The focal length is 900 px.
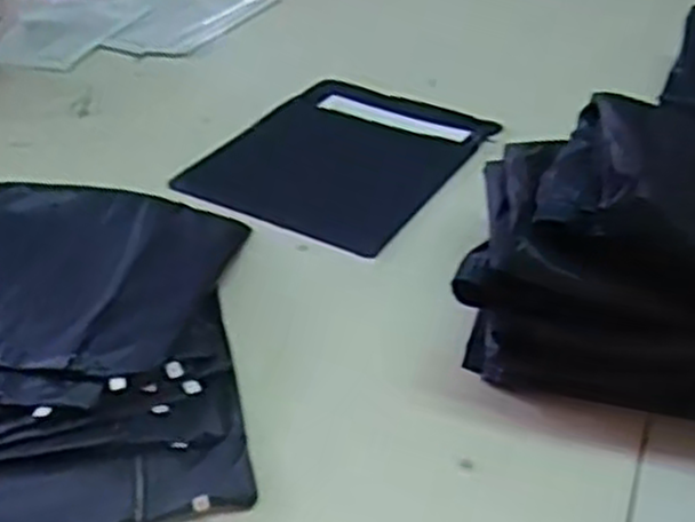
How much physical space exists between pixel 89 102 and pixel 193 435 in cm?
64.3

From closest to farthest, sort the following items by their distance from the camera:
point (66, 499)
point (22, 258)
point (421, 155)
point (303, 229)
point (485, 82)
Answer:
point (66, 499) → point (22, 258) → point (303, 229) → point (421, 155) → point (485, 82)

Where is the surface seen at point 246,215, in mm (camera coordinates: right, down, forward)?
(-109, -49, 963)

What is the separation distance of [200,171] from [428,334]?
1.299ft

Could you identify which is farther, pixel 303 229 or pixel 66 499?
pixel 303 229

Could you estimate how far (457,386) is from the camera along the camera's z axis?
29.57 inches

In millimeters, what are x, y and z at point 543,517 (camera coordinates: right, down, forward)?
(142, 186, 651)

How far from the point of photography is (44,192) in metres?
0.964

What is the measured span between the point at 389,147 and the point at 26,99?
0.494m

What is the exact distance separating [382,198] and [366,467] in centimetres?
39.1

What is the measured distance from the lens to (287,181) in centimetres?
103.4

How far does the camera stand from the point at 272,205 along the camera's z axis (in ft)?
3.248

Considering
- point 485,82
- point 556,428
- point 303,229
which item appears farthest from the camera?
point 485,82

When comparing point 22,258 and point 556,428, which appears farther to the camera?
point 22,258

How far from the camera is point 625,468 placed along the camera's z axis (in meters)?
0.688

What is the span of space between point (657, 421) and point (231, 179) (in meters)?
0.543

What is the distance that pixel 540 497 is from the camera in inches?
26.21

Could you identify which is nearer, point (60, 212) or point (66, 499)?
point (66, 499)

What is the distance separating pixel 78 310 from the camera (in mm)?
791

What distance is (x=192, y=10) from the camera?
146.8cm

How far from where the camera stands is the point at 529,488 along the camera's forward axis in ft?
2.208

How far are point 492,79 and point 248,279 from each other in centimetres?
59.1

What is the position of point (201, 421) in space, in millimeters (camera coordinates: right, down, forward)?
(-117, 128, 713)
